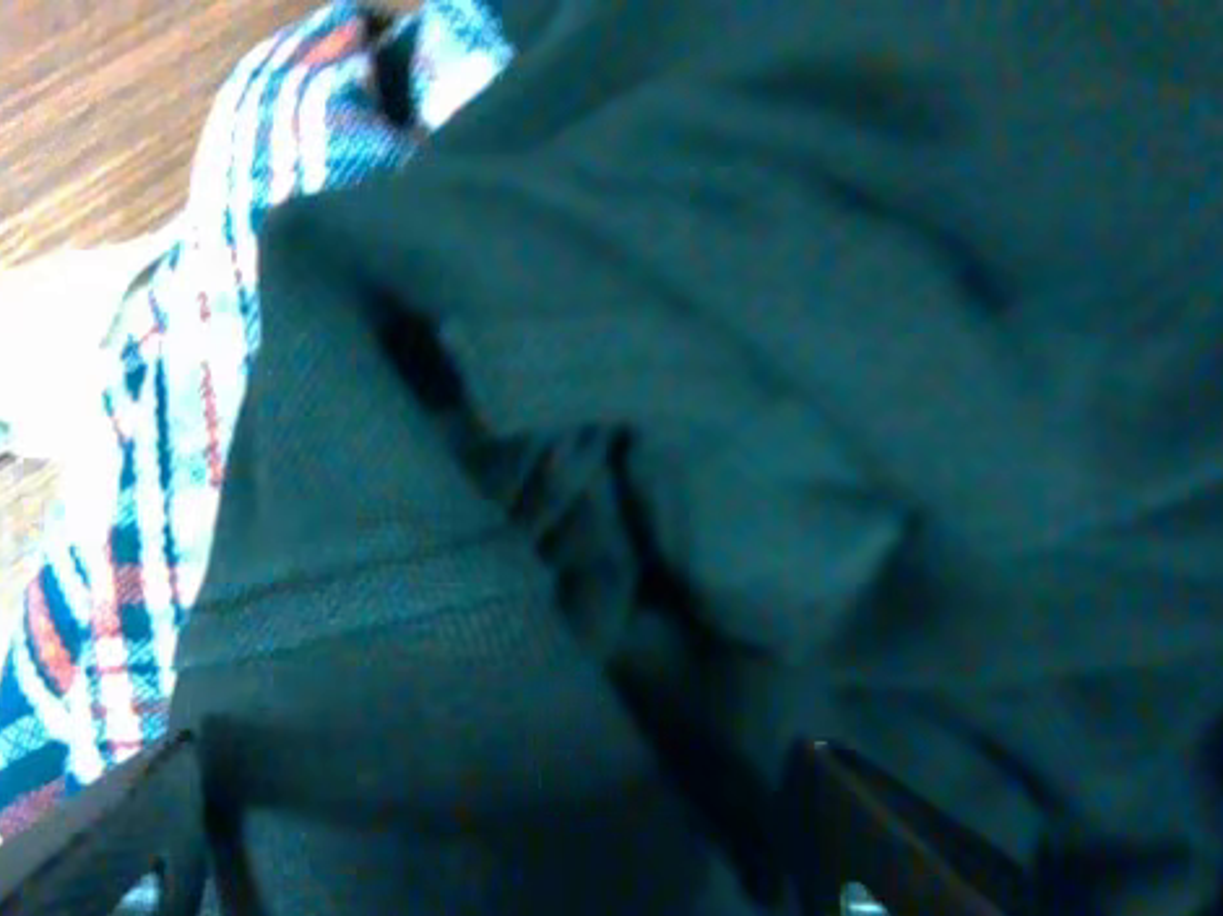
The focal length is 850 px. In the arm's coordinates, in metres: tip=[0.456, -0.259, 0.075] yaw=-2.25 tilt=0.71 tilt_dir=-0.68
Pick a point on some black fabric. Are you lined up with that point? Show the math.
Black fabric: at (706, 232)
Going straight down, the gripper lands at: (513, 776)
Gap right in the image ~ 0.017 m
Gap up in the image ~ 0.050 m
Image right, in the arm's axes = (cos(yaw), sin(yaw)) = (cos(-2.25), sin(-2.25)) = (-0.628, -0.778)
Image up, in the arm's axes = (-sin(yaw), cos(yaw)) = (0.778, -0.628)
Move = gap right * image right + gap up * image up = 0.017 * (-0.628, -0.778) + 0.050 * (0.778, -0.628) = (0.028, -0.045) m
Target = tip + move = (0.456, -0.259) + (0.028, -0.045) = (0.484, -0.304) m
Distance to move = sqrt(0.028**2 + (-0.045)**2) = 0.053 m
Lined up (within 0.02 m)? 0.053 >= 0.02, so no
